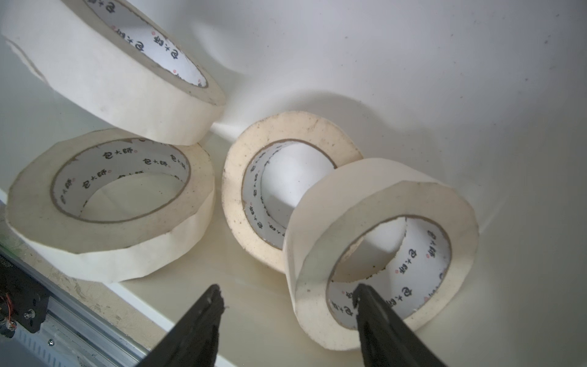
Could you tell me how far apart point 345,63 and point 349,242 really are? 135 mm
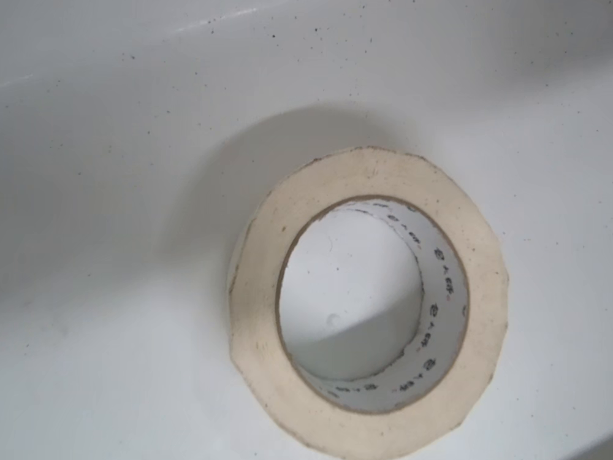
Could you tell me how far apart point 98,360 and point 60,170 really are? 75 mm
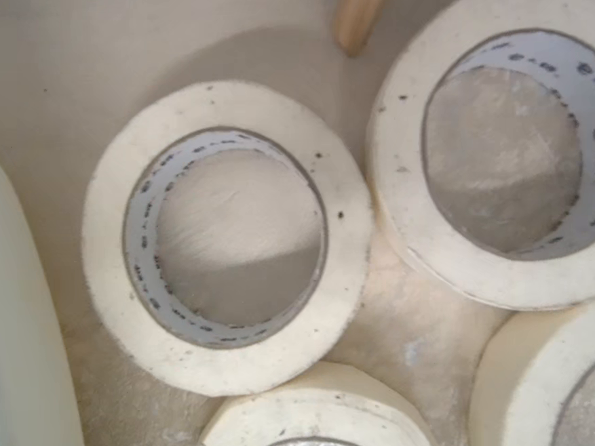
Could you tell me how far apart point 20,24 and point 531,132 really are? 248 mm
